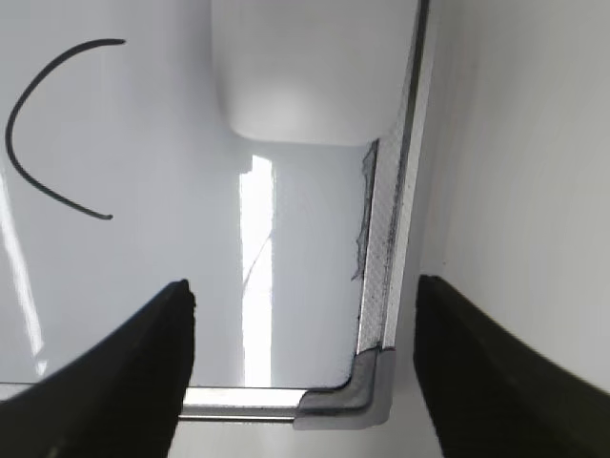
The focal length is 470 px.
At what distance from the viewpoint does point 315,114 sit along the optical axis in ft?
0.53

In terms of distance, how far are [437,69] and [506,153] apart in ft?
0.16

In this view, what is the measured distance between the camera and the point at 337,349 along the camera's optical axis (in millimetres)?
228

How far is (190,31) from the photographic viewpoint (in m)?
0.18

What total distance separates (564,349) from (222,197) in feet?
0.61

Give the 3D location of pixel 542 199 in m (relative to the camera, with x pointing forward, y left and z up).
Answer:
(0.207, -0.104, 0.005)

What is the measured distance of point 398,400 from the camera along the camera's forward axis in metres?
0.25

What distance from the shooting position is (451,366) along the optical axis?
0.09 meters

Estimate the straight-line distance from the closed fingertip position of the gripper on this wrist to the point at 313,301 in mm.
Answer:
99

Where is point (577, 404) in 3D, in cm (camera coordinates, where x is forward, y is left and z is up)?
(6.7, -3.9, -2.8)

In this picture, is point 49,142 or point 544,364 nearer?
point 544,364

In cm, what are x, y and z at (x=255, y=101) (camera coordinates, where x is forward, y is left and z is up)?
(15.9, 1.7, 3.7)

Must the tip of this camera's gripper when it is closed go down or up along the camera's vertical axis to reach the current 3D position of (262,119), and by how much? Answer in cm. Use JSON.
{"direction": "up", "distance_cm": 5.7}

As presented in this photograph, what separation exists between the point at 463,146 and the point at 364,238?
2.24 inches

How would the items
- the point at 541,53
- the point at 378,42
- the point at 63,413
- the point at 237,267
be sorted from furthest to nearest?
the point at 237,267, the point at 541,53, the point at 378,42, the point at 63,413

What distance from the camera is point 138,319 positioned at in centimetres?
9.6

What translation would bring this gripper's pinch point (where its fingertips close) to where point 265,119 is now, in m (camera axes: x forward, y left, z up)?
(0.040, 0.013, 0.057)

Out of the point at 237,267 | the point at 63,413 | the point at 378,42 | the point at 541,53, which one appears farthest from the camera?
the point at 237,267

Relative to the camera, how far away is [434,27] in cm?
17.9

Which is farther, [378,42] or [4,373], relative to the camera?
[4,373]

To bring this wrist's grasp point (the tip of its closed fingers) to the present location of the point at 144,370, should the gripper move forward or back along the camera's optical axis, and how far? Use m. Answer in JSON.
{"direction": "back", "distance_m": 0.034}

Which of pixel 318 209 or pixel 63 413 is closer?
pixel 63 413

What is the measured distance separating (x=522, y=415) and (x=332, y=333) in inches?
6.43

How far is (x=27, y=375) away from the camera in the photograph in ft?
0.76

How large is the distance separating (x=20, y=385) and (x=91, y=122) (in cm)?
14.2

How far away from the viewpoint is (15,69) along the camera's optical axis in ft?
0.59

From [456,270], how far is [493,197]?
0.124 ft
